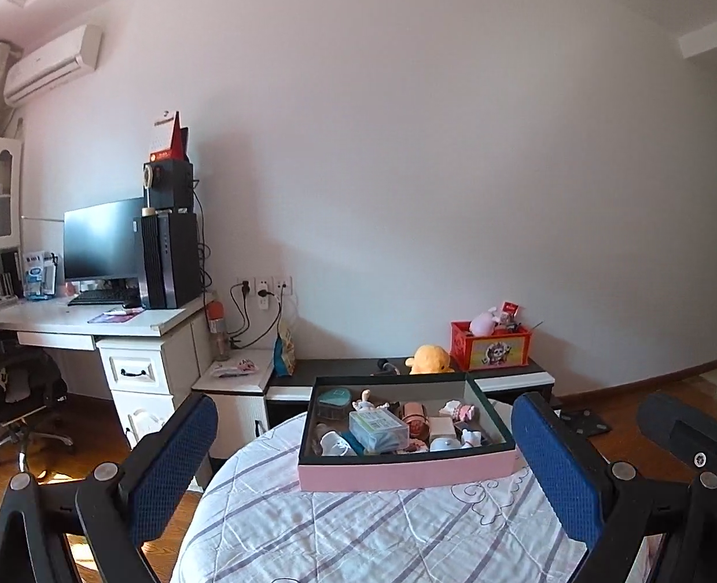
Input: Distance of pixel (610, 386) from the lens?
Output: Estimated at 1.76 m.
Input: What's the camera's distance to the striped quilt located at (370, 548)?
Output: Roughly 0.31 m from the viewpoint.
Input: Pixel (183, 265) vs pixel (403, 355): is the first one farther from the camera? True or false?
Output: false
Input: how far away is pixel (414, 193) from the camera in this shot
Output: About 1.53 m from the camera.
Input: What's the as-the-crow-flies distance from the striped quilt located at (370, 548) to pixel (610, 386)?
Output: That's roughly 2.15 m.
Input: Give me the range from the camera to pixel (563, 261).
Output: Looks like 1.60 m.
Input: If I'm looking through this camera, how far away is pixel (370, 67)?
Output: About 1.42 m from the camera.
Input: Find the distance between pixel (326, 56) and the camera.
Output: It's about 1.40 m away.
